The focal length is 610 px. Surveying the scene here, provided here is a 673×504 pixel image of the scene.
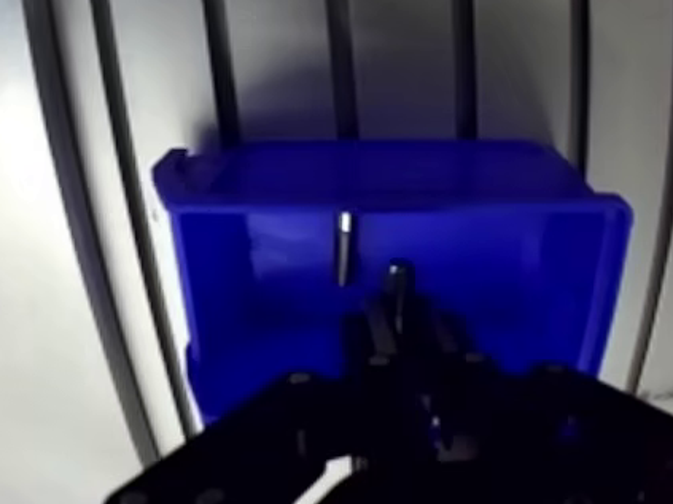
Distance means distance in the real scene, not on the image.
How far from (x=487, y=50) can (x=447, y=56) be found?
17 millimetres

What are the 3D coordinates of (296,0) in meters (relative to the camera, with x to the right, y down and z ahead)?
(-0.015, -0.100, 0.228)

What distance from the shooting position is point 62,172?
25.5cm

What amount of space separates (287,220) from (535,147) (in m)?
0.112

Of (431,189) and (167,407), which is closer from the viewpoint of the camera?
(431,189)

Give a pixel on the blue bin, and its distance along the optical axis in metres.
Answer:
[384,161], 0.225 metres

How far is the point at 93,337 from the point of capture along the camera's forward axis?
29.3 centimetres

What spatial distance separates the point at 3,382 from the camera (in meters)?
0.312

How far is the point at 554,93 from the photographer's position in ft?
0.783

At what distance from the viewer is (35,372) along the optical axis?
0.306 meters

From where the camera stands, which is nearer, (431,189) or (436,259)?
(431,189)

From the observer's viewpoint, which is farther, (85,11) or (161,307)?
(161,307)

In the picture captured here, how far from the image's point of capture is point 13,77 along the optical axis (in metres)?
0.233

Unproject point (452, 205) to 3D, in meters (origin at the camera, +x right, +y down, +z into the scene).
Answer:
(0.036, -0.014, 0.189)

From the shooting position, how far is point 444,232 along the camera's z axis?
0.266 meters

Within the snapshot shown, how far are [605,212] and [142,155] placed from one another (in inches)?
7.55

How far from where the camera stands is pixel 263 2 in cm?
22.9

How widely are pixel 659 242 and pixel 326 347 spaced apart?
6.72 inches
